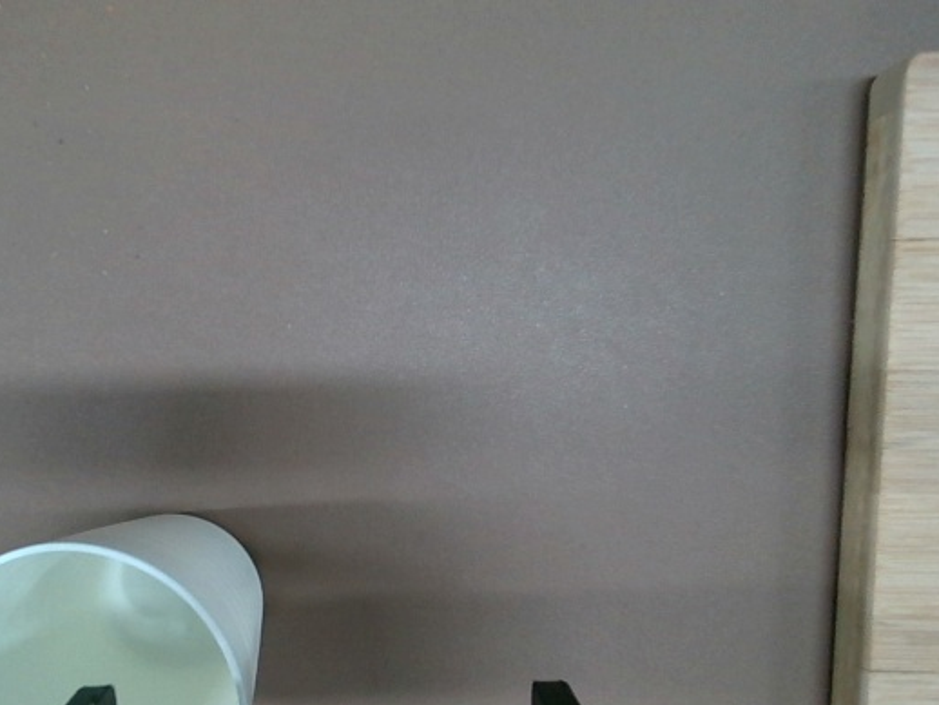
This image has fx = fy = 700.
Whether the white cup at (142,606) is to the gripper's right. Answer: No.
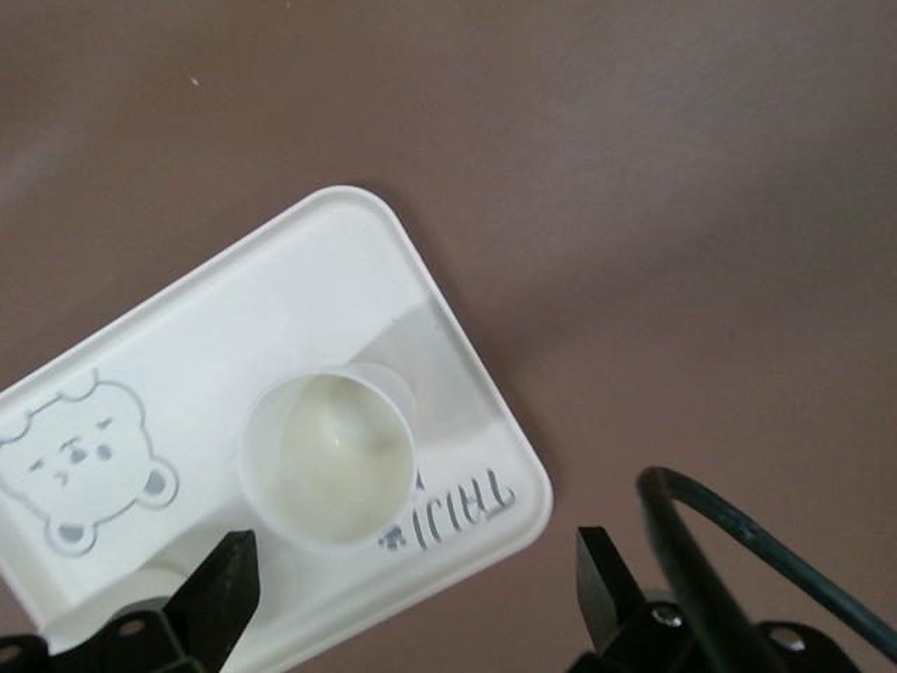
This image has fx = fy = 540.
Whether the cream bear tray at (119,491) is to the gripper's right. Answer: No.
